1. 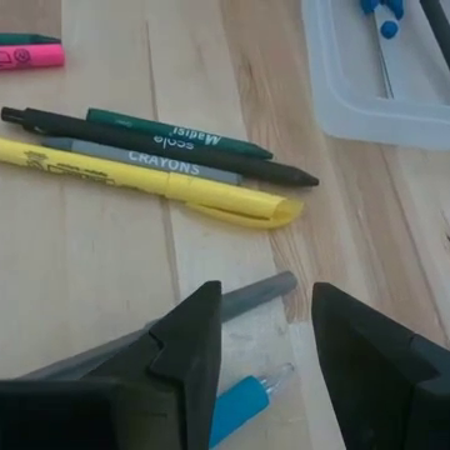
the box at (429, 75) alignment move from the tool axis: Right: 11.3 cm and up: 5.6 cm
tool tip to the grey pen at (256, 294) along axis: 5.5 cm
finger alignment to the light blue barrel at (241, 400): Left: 0.7 cm and down: 5.6 cm
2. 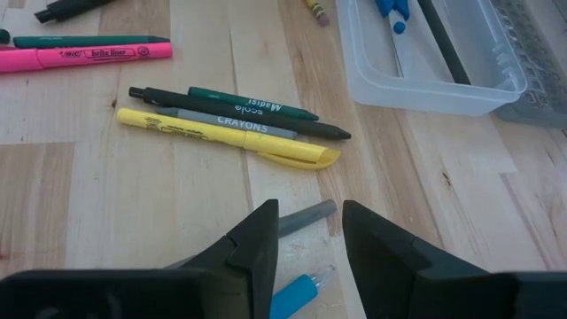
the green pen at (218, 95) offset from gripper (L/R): Left: 5.4 cm
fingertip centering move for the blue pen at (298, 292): Left: 0.4 cm and down: 6.0 cm
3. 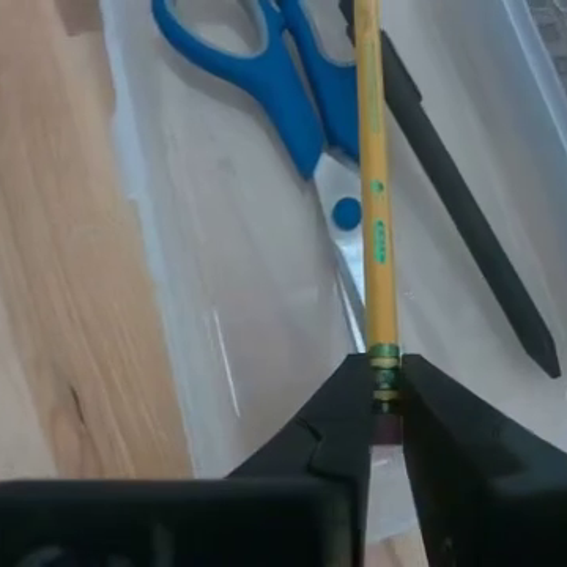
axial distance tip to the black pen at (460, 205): 7.1 cm
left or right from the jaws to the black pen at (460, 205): Right
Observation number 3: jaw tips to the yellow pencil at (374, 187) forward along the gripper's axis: 2.7 cm
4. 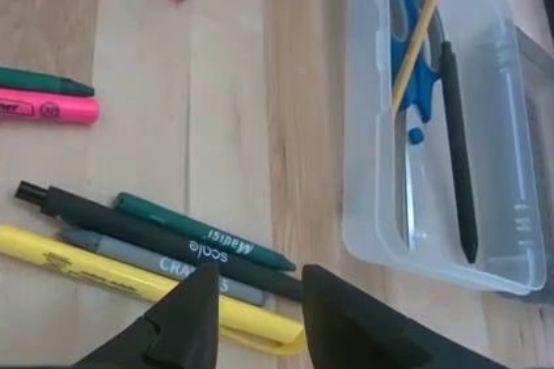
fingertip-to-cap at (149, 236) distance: 6.4 cm
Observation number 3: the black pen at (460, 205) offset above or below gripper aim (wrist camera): Up: 2.2 cm
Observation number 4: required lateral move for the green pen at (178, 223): Left
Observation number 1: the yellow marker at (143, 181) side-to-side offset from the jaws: Left: 4.9 cm
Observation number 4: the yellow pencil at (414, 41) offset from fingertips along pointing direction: 18.8 cm
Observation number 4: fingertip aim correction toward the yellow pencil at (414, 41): Right: 10.9 cm and up: 6.0 cm
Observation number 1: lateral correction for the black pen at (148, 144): Left
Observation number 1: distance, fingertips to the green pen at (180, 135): 10.4 cm
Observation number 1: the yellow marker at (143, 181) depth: 17.5 cm
